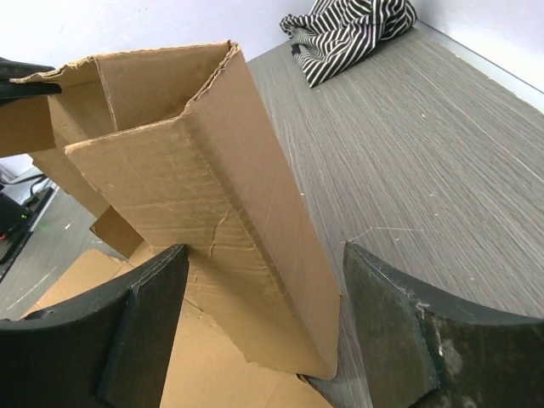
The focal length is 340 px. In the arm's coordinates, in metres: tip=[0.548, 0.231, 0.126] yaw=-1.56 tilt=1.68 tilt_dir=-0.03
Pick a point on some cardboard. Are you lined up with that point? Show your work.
Cardboard: pixel (168, 129)
Going straight down, the gripper lands at: (325, 349)
Offset right in the picture ≈ -0.001 m
Offset up in the picture ≈ -0.010 m (as if seen from straight overhead; perspective puts the point's pixel above the landing spot)
Picture right, in the arm's axes = (cos(yaw), sin(yaw)) = (cos(-1.56), sin(-1.56)) = (0.011, -1.000)
Picture up, in the arm's axes = (-sin(yaw), cos(yaw)) = (1.000, 0.011)
Move = offset right · picture right + offset up · picture up = -0.001 · (0.011, -1.000) + (-0.010) · (1.000, 0.011) = (-0.010, 0.001) m
Target = tip + move = (0.548, 0.231) + (-0.010, 0.001) = (0.538, 0.232) m
Length of the move = √((-0.010)² + 0.001²) = 0.010 m
Lined up (within 0.02 m)? 0.010 < 0.02, so yes
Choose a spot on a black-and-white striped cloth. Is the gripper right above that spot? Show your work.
Black-and-white striped cloth: pixel (333, 37)
Going straight down, the gripper lands at: (325, 349)
Offset right in the picture ≈ 0.081 m
Offset up in the picture ≈ 0.436 m
Picture right, in the arm's axes = (cos(yaw), sin(yaw)) = (cos(-1.56), sin(-1.56)) = (0.011, -1.000)
Picture up, in the arm's axes = (-sin(yaw), cos(yaw)) = (1.000, 0.011)
Move = offset right · picture right + offset up · picture up = 0.081 · (0.011, -1.000) + 0.436 · (1.000, 0.011) = (0.437, -0.076) m
Target = tip + move = (0.548, 0.231) + (0.437, -0.076) = (0.985, 0.155) m
Length of the move = √(0.437² + (-0.076)²) = 0.444 m
Lined up (within 0.02 m)? 0.444 ≥ 0.02, so no
